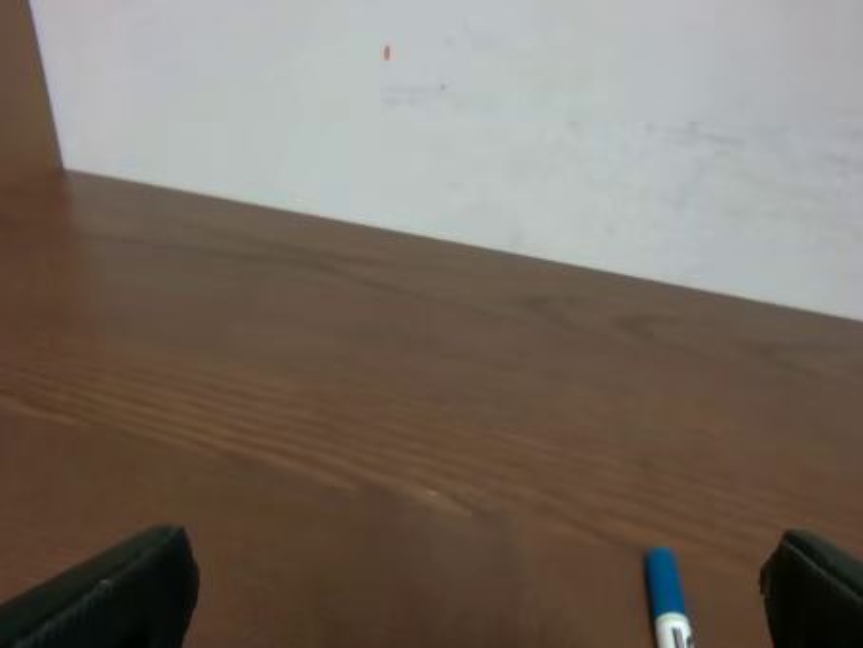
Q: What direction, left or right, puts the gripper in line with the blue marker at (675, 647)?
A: Right!
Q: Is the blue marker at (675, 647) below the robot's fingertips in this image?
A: Yes.
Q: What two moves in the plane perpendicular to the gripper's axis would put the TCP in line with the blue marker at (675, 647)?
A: The gripper should go 84 millimeters right and 155 millimeters down.
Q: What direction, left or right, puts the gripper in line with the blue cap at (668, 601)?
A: Right!
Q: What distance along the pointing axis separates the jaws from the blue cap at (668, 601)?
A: Around 127 millimeters to go.
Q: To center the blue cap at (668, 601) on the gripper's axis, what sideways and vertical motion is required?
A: The sideways and vertical offset from the gripper's axis to the blue cap at (668, 601) is 87 millimeters right and 154 millimeters down.
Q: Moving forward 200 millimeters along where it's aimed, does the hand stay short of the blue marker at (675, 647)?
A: no
